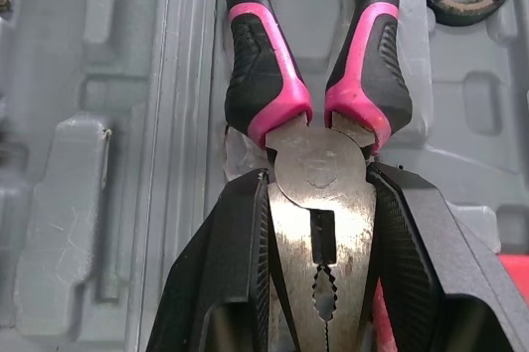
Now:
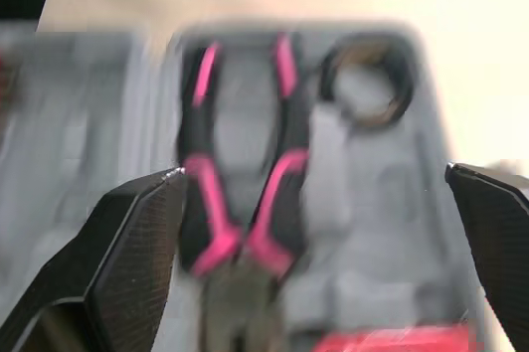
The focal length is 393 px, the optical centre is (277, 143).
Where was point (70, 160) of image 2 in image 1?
[93, 37]
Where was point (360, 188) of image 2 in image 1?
[440, 93]
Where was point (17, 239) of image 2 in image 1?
[34, 125]
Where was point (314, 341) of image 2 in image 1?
hidden
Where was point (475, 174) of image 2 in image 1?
on the gripper
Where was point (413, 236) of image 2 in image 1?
[499, 152]
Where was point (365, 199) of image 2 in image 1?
[446, 106]
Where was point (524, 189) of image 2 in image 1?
on the gripper
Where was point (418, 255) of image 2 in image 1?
[503, 174]
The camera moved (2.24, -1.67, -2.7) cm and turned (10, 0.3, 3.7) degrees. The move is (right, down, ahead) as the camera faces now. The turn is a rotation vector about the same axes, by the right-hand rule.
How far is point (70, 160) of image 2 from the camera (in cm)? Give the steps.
Same point in image 1: (93, 37)
Lens distortion: small
Without the rotation = (93, 37) rotated by (-10, -0.3, -3.7) degrees = (92, 119)
Parallax in y = 119 - 160 = -41 px
Pixels from centre = 119 - 143 = -24 px
Depth = (focal length * move down - pixels from centre * move ahead) / parallax = (393 * (-1.67) - (-24) * (-2.7)) / (-41) = (-656.31 - 64.8) / (-41) = -721.11 / (-41) = 17.6 cm
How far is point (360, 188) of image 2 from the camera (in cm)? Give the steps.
Same point in image 1: (440, 93)
Lens distortion: small
Without the rotation = (440, 93) rotated by (-10, -0.3, -3.7) degrees = (435, 152)
Parallax in x = 435 - 360 = 75 px
Pixels from centre = 435 - 277 = 158 px
Depth = (focal length * move right - pixels from centre * move ahead) / parallax = (393 * 2.24 - 158 * (-2.7)) / 75 = (880.32 - (-426.6)) / 75 = 1306.92 / 75 = 17.4 cm
